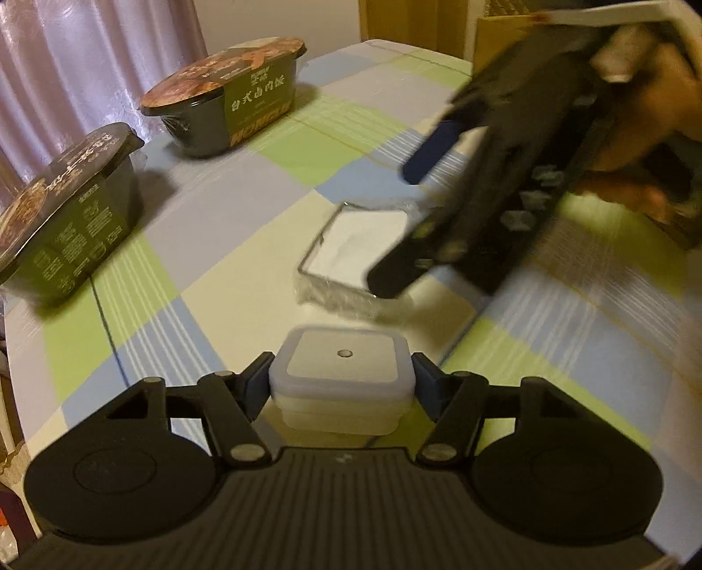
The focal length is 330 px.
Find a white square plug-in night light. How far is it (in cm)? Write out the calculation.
Location: (342, 364)
Edge pixels: (269, 375), (414, 385)
Size in pixels = √((414 − 269)² + (385 − 375)²) = 145 px
True size ≈ 5.6 cm
Distance = focal length × true size ÷ size in pixels = 330 × 5.6 ÷ 145 = 12.7 cm
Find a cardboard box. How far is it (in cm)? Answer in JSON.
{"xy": [496, 44], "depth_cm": 26.3}
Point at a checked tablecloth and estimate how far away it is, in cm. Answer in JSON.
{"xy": [246, 228], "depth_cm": 25.8}
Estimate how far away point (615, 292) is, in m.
0.200
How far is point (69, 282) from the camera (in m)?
0.217
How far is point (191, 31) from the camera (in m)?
0.855
